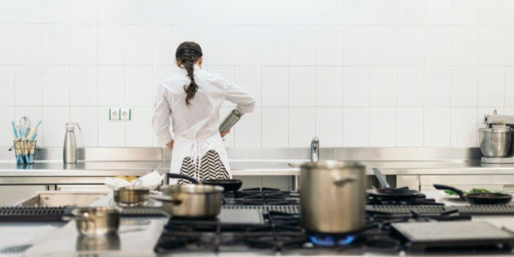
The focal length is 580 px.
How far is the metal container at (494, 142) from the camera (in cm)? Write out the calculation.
Endpoints: (479, 142), (513, 142)
True size ≈ 24.2 cm
Size in pixels = 513 - 479 = 34 px
Depth = focal length * true size / size in pixels = 580 * 24.2 / 34 = 412.8 cm
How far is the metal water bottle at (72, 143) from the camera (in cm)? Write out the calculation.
Endpoints: (73, 122), (69, 164)
True size ≈ 29.0 cm
Size in pixels = sqrt((73 - 69)^2 + (164 - 122)^2) = 42 px
Depth = focal length * true size / size in pixels = 580 * 29.0 / 42 = 400.5 cm
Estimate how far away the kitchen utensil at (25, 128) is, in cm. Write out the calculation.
Endpoints: (23, 116), (27, 137)
True size ≈ 15.4 cm
Size in pixels = sqrt((27 - 23)^2 + (137 - 116)^2) = 21 px
Depth = focal length * true size / size in pixels = 580 * 15.4 / 21 = 425.3 cm
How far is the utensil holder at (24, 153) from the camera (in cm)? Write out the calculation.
Endpoints: (8, 149), (36, 149)
True size ≈ 19.1 cm
Size in pixels = 36 - 8 = 28 px
Depth = focal length * true size / size in pixels = 580 * 19.1 / 28 = 395.6 cm
